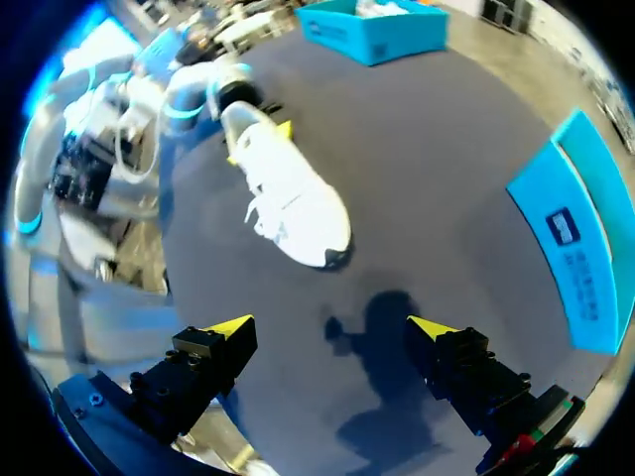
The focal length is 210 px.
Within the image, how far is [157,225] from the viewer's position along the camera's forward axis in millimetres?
1509

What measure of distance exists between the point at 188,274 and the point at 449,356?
0.437 m

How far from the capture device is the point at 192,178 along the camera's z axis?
0.401 meters

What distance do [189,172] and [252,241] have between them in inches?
11.81

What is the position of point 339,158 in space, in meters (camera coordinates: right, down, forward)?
(0.014, -0.140, 0.320)

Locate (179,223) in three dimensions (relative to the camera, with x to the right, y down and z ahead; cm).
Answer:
(-34.5, -4.6, 38.1)

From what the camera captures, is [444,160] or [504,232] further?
[444,160]

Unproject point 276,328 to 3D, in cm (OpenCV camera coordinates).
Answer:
(-8.2, 12.6, 28.6)

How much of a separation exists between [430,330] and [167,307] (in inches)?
31.93

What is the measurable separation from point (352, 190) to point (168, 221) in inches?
17.35

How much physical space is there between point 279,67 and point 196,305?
65.3 cm

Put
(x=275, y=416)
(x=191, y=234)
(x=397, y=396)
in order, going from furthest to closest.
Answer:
(x=191, y=234)
(x=275, y=416)
(x=397, y=396)

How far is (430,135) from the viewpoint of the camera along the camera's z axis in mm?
295

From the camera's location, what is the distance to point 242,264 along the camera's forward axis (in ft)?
1.048

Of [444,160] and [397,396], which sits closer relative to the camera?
[397,396]

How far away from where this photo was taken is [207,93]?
324 mm

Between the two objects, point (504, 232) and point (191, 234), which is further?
point (191, 234)

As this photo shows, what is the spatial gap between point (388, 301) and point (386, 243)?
0.079 metres

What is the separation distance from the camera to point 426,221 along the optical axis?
0.271m

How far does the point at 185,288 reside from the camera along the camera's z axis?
0.341 m

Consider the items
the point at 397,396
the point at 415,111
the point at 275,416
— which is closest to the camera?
the point at 397,396

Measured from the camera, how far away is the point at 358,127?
0.326m

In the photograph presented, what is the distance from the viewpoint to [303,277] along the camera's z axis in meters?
0.293
